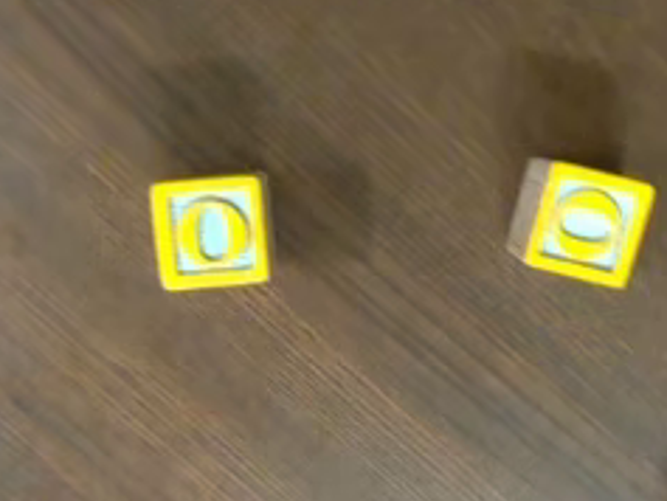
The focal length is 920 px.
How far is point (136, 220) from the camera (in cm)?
28.6
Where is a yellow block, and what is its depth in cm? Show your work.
Position in the image: (209, 209)
Edge pixels: (157, 238), (269, 227)
Size in pixels = sqrt((269 - 157)**2 + (238 - 227)**2) = 113 px
Real size ~ 3.1 cm
Distance from the camera = focal length * real size / size in pixels = 920 * 3.1 / 113 = 25.2 cm
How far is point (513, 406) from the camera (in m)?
0.301
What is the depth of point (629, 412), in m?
0.302
